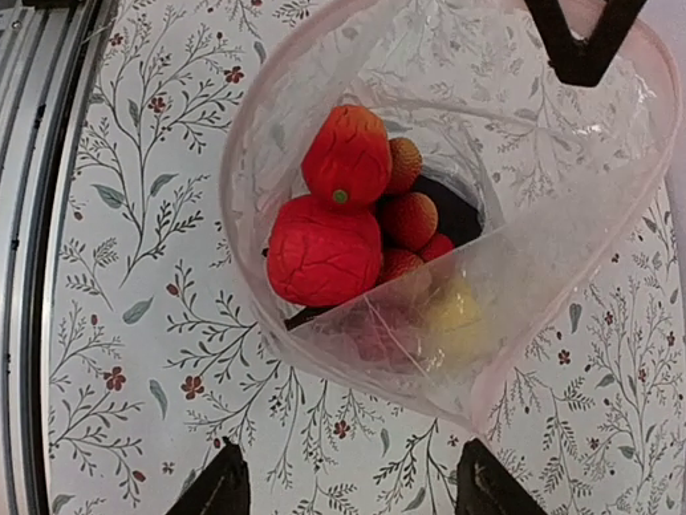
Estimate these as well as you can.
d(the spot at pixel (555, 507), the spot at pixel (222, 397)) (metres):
0.345
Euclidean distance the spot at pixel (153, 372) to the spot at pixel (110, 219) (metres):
0.128
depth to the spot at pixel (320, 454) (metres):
0.342
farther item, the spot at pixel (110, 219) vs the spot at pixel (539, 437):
spot at pixel (539, 437)
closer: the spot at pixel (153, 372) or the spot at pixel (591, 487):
spot at pixel (153, 372)
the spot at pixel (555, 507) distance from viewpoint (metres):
0.379
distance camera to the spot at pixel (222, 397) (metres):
0.333
